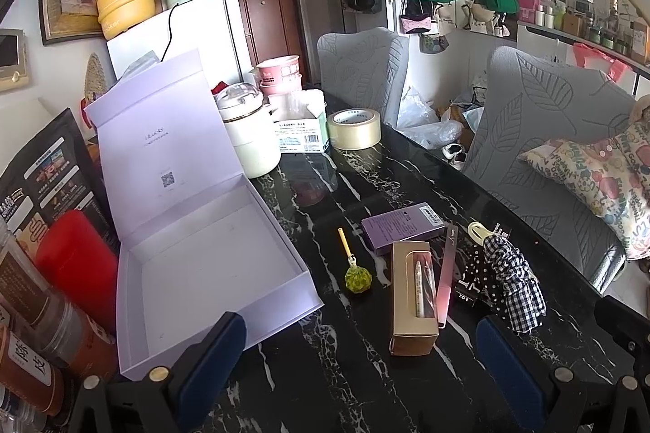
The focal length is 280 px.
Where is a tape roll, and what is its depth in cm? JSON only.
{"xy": [353, 129], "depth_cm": 47.7}
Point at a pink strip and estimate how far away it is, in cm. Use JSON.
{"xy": [446, 276], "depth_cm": 27.4}
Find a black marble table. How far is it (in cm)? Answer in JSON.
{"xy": [350, 403], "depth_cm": 20.5}
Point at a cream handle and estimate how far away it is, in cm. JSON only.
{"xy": [475, 232], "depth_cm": 30.6}
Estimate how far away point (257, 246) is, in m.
0.343
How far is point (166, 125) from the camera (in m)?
0.337
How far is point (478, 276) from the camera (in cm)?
24.8
